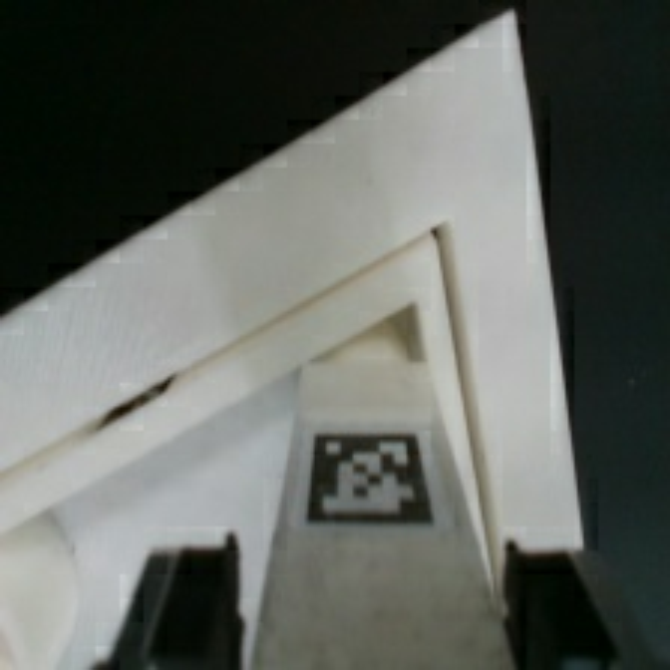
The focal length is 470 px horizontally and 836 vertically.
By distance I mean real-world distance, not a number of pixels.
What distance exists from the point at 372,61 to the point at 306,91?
0.018 metres

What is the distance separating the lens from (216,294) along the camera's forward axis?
110 mm

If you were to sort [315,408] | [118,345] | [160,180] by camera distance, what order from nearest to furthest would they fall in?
[315,408], [118,345], [160,180]

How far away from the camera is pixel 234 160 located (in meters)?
0.131

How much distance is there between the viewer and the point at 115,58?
128 mm

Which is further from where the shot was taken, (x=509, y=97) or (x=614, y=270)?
(x=614, y=270)

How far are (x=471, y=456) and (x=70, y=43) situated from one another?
122mm

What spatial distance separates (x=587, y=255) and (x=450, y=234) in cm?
5.2

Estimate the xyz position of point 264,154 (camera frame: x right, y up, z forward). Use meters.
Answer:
(-0.021, 0.027, 0.131)

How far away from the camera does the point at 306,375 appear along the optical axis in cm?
11.0

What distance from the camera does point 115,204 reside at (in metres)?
0.134

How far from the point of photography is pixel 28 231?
136 mm

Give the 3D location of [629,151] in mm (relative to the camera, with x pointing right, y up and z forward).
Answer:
(78, 27, 128)

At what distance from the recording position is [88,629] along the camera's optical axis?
0.154 metres

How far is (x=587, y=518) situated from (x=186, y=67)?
13.9 cm

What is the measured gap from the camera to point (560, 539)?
4.54 inches

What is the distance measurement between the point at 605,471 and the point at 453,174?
0.080m

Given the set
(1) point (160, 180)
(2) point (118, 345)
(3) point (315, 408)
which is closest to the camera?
(3) point (315, 408)

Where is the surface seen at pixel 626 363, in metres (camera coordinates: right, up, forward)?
(0.083, -0.006, 0.138)

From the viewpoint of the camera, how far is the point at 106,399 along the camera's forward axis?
4.51 inches

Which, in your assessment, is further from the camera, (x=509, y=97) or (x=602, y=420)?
(x=602, y=420)
